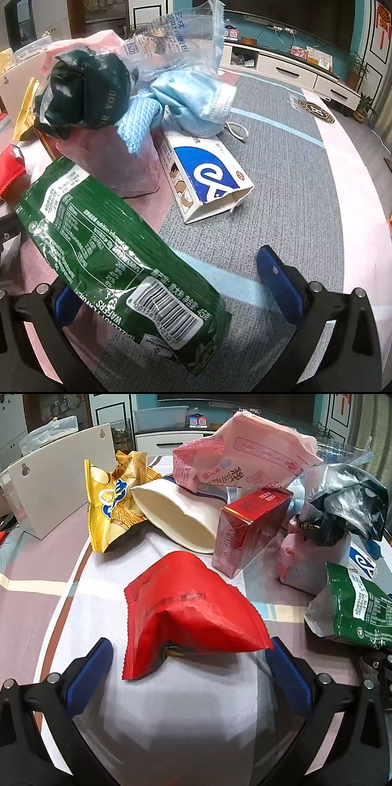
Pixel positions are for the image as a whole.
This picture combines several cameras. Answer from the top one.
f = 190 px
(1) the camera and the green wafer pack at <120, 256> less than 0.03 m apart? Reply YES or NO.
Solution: NO.
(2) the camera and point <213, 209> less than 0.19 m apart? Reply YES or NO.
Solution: YES.
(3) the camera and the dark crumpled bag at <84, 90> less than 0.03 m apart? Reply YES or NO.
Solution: NO.
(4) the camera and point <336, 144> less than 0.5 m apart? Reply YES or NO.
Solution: YES.
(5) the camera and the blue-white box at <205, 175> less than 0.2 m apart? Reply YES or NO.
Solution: YES.
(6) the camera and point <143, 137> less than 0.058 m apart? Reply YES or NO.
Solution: NO.
